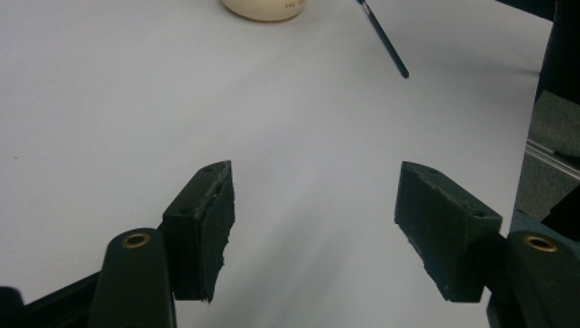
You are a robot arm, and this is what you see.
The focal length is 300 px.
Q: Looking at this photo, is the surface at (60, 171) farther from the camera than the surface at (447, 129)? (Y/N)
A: N
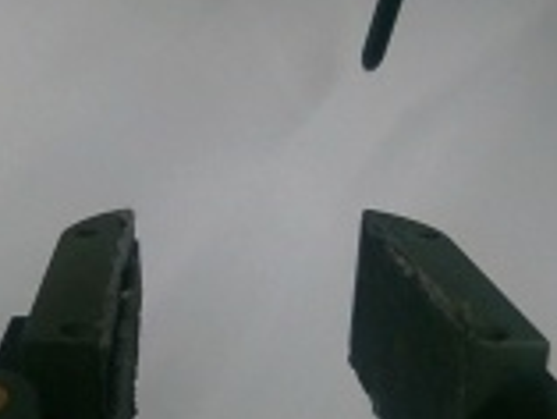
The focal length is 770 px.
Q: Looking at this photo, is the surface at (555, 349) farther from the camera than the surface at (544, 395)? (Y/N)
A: Y
